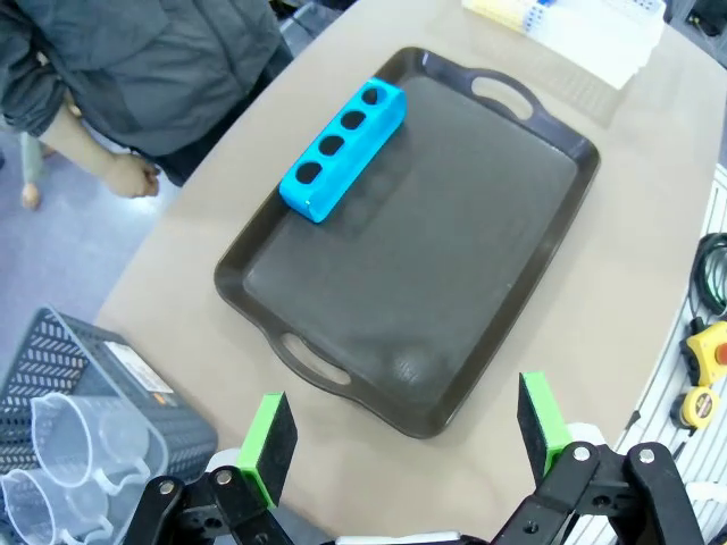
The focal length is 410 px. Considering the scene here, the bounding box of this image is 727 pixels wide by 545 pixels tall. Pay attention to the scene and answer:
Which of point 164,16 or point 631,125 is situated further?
point 631,125

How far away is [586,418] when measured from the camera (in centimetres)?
38.2

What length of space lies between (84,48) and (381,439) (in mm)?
614

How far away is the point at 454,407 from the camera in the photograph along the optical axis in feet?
1.217

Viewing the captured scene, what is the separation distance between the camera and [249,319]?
0.408 meters

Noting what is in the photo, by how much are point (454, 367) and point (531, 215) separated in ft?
0.619

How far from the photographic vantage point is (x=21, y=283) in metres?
1.508

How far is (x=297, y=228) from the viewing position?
0.452m

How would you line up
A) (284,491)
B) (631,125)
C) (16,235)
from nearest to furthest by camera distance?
(284,491)
(631,125)
(16,235)

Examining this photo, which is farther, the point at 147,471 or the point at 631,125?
the point at 631,125

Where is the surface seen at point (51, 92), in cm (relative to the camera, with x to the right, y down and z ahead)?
(-47.3, -28.1, 44.3)

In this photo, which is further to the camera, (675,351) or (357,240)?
(675,351)

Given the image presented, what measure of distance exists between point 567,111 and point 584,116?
0.083 feet

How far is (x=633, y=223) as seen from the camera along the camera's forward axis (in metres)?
0.427

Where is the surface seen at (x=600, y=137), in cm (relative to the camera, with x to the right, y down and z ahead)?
(30.4, -18.4, 45.5)

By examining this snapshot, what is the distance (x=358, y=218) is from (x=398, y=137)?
113 mm

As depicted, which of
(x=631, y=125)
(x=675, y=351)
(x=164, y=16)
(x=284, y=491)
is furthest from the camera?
(x=675, y=351)

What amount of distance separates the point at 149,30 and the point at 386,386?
53.4 centimetres

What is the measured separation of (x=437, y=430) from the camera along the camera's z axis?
1.190ft

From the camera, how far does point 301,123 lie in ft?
1.609

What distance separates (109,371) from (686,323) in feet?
2.512

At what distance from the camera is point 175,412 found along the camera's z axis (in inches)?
14.37

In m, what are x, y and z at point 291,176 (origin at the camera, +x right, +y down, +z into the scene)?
(-0.076, -0.104, 0.405)
